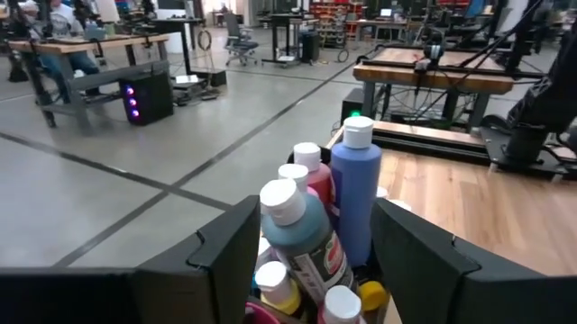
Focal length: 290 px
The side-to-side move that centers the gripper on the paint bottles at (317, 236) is 9 mm to the right.
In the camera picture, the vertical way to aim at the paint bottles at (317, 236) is down.
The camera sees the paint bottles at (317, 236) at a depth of 208 mm.
